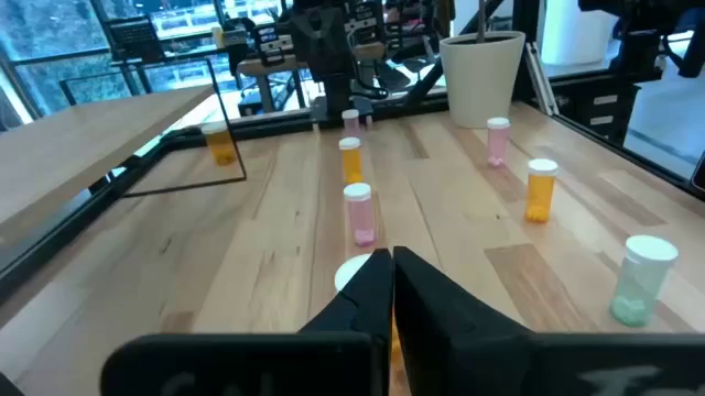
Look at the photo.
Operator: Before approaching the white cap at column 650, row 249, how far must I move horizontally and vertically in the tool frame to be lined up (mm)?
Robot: 176 right, then 49 down
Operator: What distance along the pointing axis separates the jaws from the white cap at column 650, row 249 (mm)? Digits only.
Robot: 104
